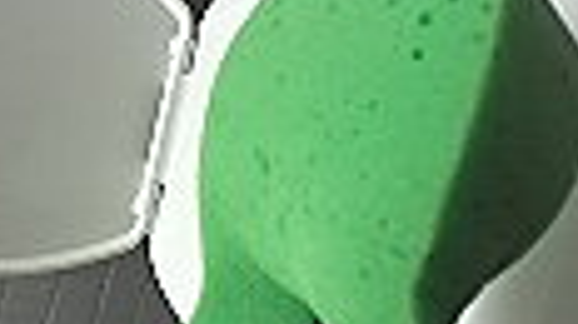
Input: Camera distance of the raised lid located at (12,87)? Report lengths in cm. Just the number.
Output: 47.0
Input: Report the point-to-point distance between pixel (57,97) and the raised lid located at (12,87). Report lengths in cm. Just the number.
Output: 4.6
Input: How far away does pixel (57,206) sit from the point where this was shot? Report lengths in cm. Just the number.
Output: 46.9
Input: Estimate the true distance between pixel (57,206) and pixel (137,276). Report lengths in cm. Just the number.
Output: 40.4
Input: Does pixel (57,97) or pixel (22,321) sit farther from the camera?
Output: pixel (22,321)
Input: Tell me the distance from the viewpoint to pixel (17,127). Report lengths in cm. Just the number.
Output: 47.1
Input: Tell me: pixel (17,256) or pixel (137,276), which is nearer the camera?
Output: pixel (17,256)
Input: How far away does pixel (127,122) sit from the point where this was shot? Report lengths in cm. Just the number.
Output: 49.9
